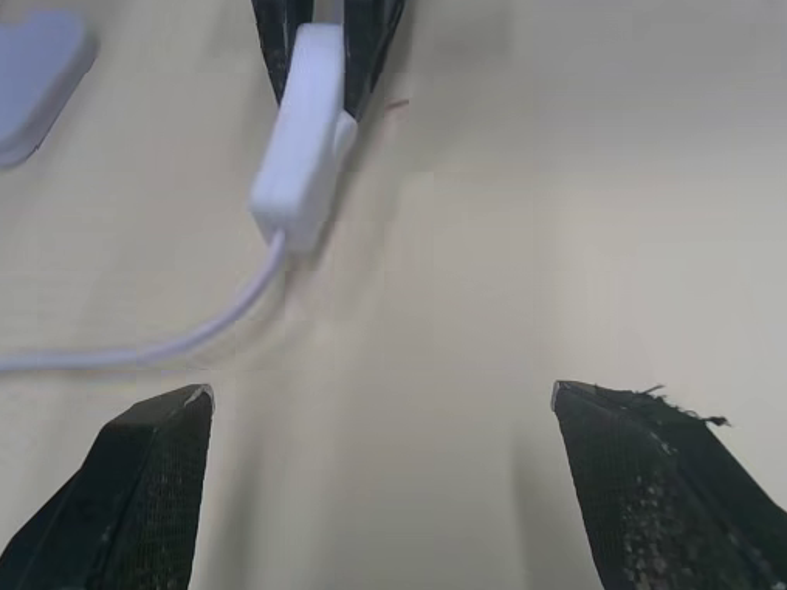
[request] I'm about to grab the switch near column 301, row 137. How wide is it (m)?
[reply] about 0.021 meters
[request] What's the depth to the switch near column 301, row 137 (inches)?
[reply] about 5.9 inches
